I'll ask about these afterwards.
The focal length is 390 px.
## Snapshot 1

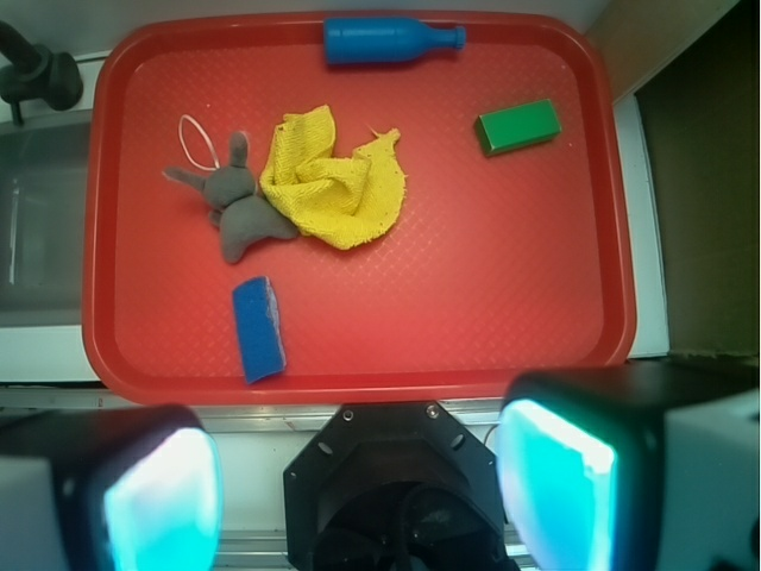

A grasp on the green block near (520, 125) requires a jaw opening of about 33 millimeters.
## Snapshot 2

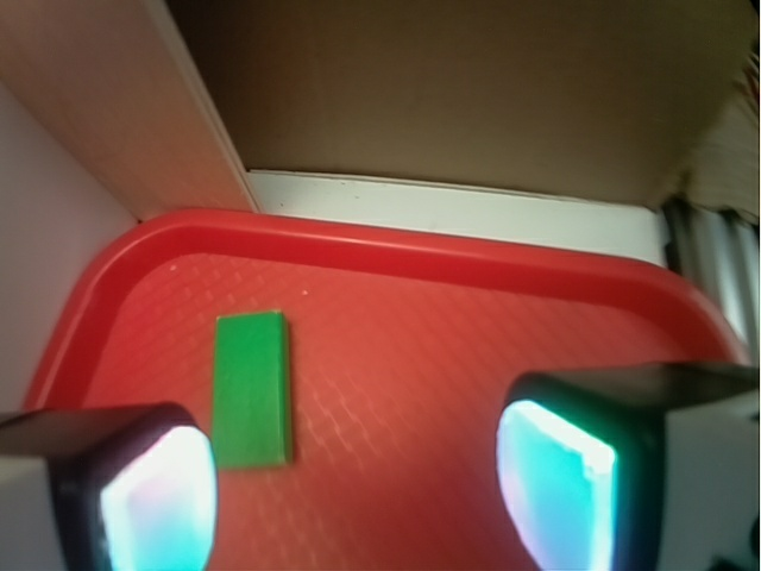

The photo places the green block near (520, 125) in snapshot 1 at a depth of 307 millimeters.
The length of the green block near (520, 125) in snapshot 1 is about 67 millimeters.
